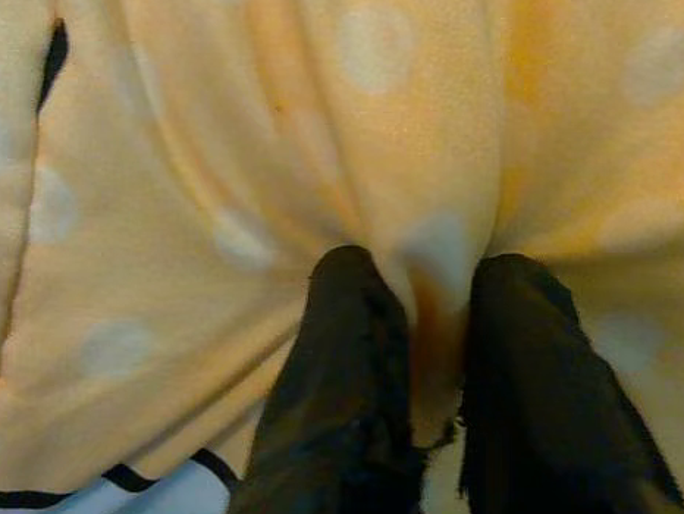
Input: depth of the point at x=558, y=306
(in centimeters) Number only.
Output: 7.1
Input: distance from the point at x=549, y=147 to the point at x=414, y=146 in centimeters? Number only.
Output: 2.0
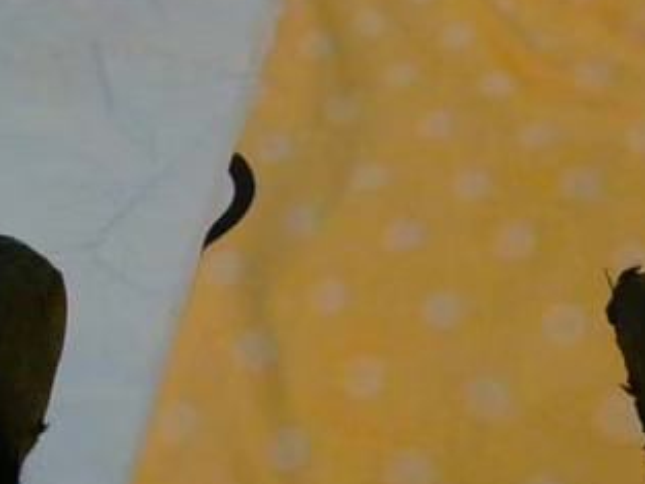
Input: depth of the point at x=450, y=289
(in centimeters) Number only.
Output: 23.8
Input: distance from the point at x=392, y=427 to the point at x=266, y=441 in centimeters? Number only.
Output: 3.4
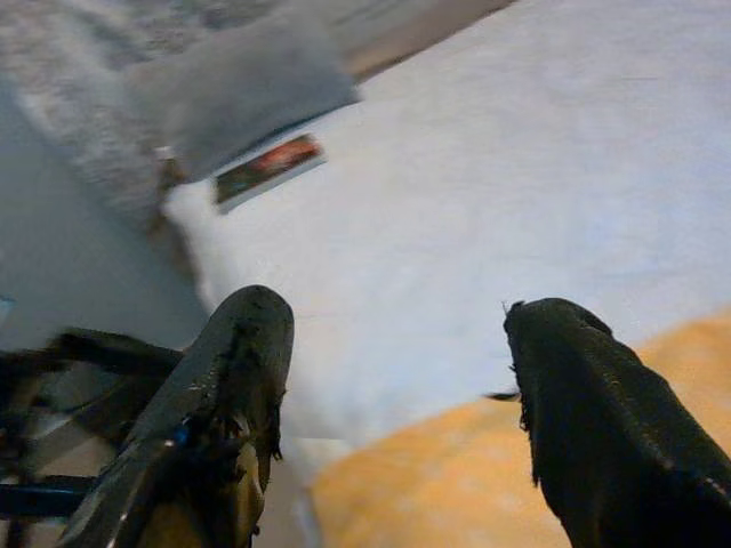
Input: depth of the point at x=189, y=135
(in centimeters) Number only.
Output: 91.1
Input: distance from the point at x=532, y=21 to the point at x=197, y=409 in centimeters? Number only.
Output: 110.1
